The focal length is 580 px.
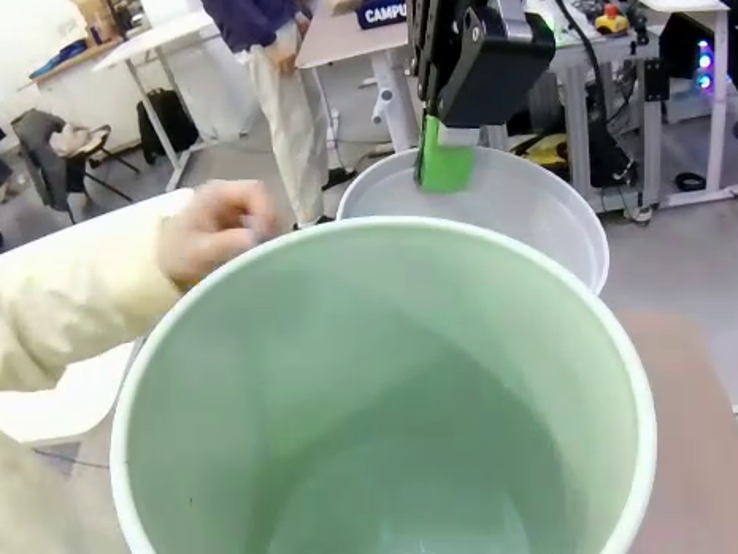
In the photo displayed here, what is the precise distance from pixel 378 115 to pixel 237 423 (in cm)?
171.8

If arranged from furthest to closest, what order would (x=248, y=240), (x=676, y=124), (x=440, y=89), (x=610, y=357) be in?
1. (x=676, y=124)
2. (x=248, y=240)
3. (x=440, y=89)
4. (x=610, y=357)

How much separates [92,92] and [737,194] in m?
3.688

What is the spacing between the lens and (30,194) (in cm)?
402.1

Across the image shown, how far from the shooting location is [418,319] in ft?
0.418

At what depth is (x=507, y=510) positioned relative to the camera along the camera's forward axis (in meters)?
0.137

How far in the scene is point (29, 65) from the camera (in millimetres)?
3851

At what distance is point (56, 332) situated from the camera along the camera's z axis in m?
0.423

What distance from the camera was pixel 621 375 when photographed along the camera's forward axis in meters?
0.091

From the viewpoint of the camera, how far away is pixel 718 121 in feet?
6.086

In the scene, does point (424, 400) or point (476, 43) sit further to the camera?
point (476, 43)

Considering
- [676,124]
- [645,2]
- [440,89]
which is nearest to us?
[440,89]

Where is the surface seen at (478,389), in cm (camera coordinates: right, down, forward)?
(2.5, 2.5, 12.7)

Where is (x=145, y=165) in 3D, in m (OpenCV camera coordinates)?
(-1.464, -0.746, 3.561)

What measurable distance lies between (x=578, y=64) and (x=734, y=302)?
92.9 centimetres

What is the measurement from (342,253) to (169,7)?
3.417 m

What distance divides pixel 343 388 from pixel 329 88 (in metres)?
3.770

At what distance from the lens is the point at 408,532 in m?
0.161

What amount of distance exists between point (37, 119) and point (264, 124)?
1.414 m

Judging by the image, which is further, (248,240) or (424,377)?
(248,240)

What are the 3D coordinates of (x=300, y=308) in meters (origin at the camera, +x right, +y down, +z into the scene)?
(-0.015, 0.007, 0.125)

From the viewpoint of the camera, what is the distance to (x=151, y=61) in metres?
3.178

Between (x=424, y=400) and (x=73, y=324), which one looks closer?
(x=424, y=400)
